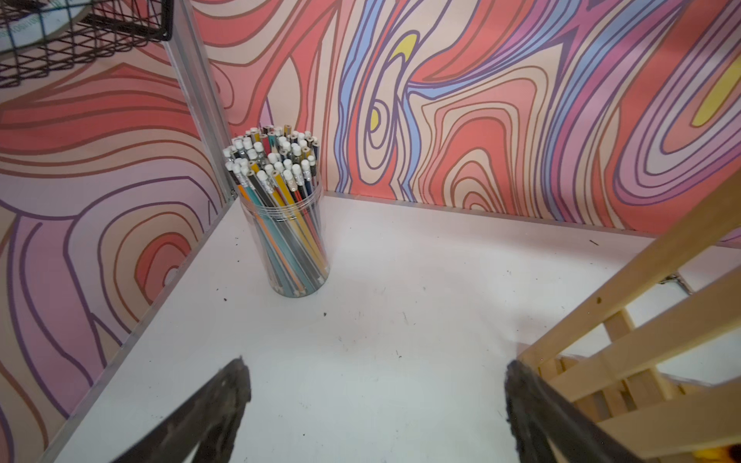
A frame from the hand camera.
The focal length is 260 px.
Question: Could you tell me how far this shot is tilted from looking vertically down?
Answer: roughly 44 deg

